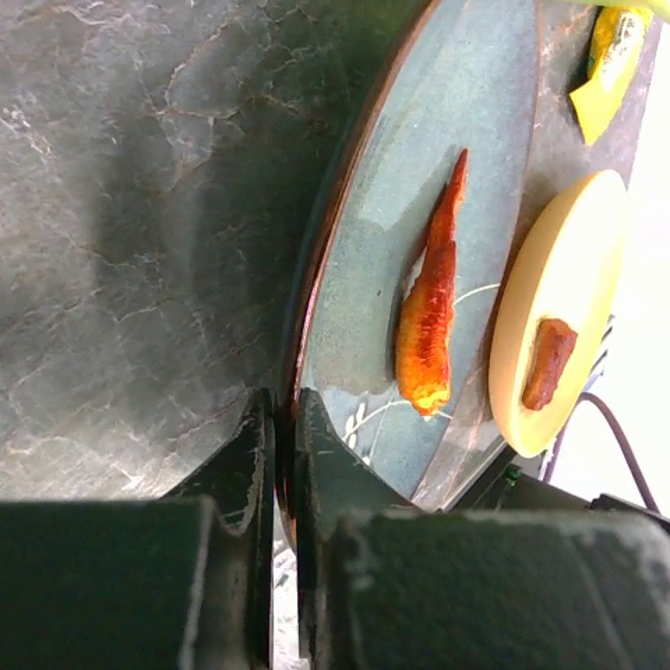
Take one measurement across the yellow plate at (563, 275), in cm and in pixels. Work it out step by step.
Actual span ≈ 17.6 cm
Opposite edges: (514, 447), (593, 175)
Span in the image = √((593 − 514)² + (447 − 175)²) = 283 px
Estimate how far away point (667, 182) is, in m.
0.515
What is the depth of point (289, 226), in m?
0.181
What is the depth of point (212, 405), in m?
0.177
